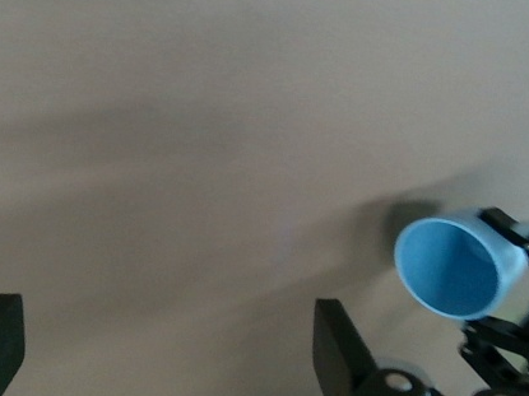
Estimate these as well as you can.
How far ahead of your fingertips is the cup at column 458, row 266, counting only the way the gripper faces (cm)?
27.7 cm

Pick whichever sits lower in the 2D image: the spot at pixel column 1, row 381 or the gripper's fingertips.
the spot at pixel column 1, row 381

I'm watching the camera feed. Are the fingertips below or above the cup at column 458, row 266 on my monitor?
below

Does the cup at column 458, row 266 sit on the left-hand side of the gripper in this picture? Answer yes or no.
no

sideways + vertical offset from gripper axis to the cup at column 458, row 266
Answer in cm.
right: 24.5 cm; down: 7.9 cm

